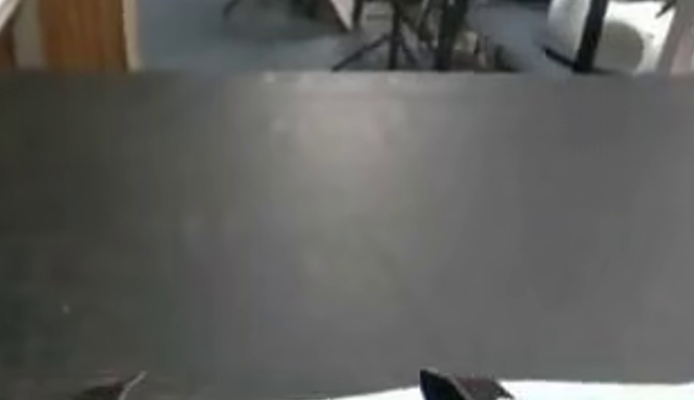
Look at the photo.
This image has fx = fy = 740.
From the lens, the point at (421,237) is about 0.41 m away.
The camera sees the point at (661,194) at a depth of 0.48 m.
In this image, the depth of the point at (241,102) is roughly 0.54 m.
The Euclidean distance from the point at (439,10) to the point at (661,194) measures 1.96 m.
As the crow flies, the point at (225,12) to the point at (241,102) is 2.90 m.
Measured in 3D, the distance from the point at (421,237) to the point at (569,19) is 2.78 m.
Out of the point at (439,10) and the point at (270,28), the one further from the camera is the point at (270,28).
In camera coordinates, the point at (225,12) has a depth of 3.30 m.
